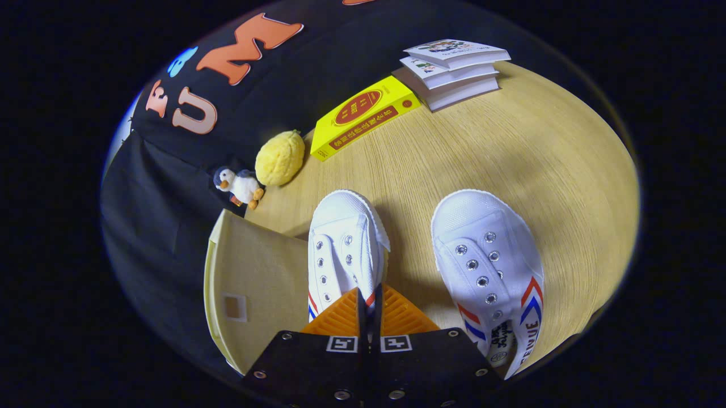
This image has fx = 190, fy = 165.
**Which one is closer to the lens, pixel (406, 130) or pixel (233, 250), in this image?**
Should be pixel (233, 250).

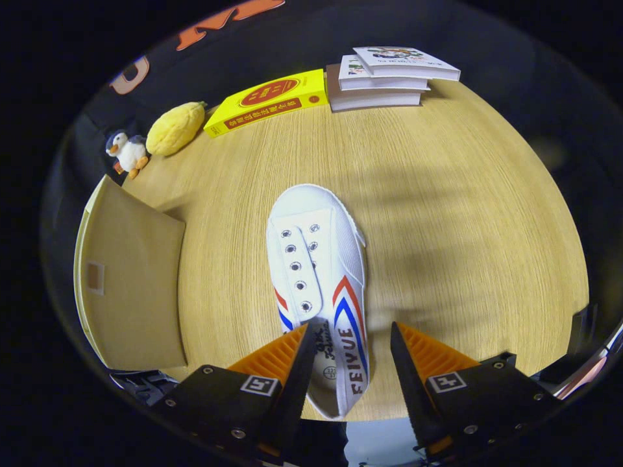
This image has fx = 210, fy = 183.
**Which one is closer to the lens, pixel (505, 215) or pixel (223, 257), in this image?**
Should be pixel (505, 215).

